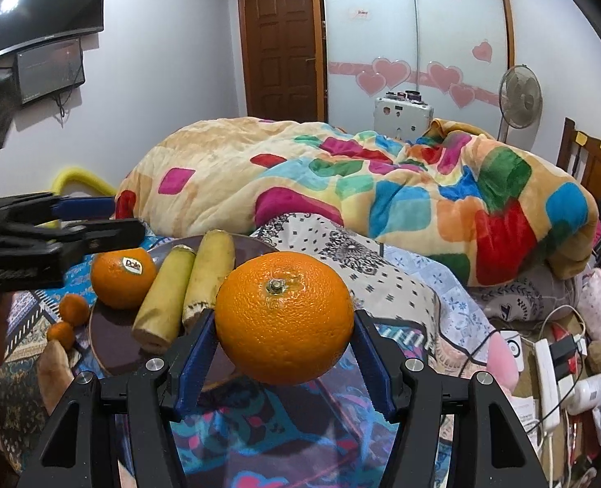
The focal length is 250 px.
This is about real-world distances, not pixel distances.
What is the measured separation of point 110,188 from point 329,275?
5.026ft

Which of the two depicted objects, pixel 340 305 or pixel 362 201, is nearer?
pixel 340 305

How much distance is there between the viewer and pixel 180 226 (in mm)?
477

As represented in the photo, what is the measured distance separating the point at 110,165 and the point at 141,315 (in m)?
1.461

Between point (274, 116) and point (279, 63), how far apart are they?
0.592m

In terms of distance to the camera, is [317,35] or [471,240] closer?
[471,240]

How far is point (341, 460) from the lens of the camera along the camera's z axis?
0.109 m

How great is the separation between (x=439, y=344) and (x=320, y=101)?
73.47 inches

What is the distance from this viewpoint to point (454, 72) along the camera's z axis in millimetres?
1287

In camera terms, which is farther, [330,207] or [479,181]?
[479,181]

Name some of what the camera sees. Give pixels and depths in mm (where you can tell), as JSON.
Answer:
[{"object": "plate", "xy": [116, 350], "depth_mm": 152}, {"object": "power strip", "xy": [549, 375]}]

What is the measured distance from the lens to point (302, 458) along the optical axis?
112 mm

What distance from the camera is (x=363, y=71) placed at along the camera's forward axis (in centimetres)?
153.1

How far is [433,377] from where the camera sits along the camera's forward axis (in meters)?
0.066

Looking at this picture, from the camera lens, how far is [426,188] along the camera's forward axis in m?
0.483

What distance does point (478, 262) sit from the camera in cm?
36.6

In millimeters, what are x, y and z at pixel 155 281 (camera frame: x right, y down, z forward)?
(-123, 31, 190)

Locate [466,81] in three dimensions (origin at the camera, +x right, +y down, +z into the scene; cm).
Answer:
(124.1, -118.9, 128.5)
